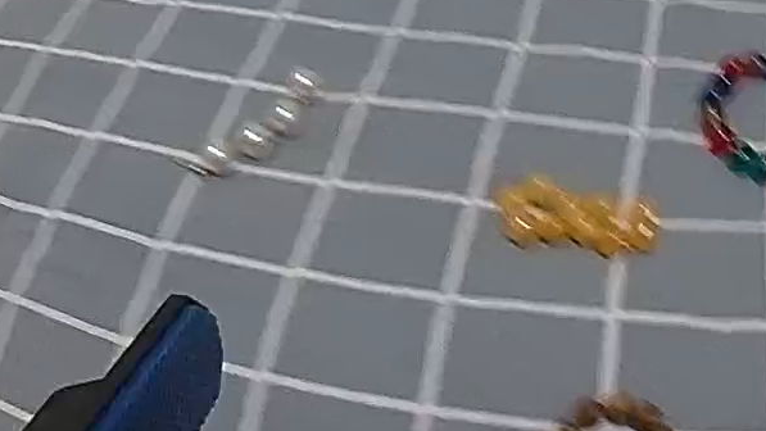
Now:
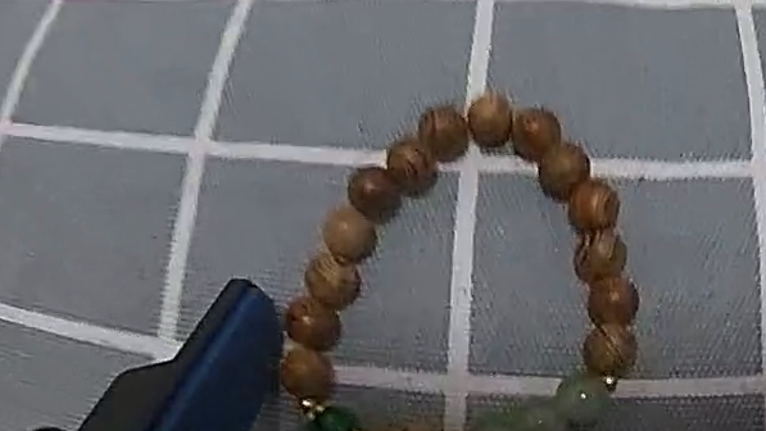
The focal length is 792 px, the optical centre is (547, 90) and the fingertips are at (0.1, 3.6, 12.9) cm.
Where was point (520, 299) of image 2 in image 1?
out of view
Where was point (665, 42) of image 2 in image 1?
[725, 355]
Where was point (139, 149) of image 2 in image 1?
[377, 405]
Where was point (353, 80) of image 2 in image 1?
[528, 373]
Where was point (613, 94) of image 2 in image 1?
[692, 390]
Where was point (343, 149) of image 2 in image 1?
[524, 418]
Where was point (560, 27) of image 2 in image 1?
[660, 344]
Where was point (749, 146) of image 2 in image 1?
out of view
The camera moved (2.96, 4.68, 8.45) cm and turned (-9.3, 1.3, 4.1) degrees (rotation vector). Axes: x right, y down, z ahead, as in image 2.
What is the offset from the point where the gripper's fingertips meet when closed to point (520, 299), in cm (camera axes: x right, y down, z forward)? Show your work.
In image 1: out of view, so can't triangulate
Estimated depth: about 12.3 cm
Right of the camera = (x - centre x) * depth / focal length = (520 - 547) * 12.3 / 792 = -0.4 cm
Down from the camera = (y - centre y) * depth / focal length = (299 - 90) * 12.3 / 792 = 3.2 cm
Offset = (right, down, depth) - fingertips = (-0.4, 3.2, 12.3) - (0.1, 3.6, 12.9) = (-0.5, -0.4, -0.6) cm
Between the fingers? yes
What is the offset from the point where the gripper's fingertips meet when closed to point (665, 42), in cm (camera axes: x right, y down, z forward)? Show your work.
In image 1: (725, 355)
Lens distortion: too large to triangulate
Estimated depth: about 14.8 cm
Right of the camera = (x - centre x) * depth / focal length = (665 - 547) * 14.8 / 792 = 2.2 cm
Down from the camera = (y - centre y) * depth / focal length = (42 - 90) * 14.8 / 792 = -0.9 cm
Offset = (right, down, depth) - fingertips = (2.2, -0.9, 14.8) - (0.1, 3.6, 12.9) = (2.1, -4.5, 1.9) cm
Between the fingers? no
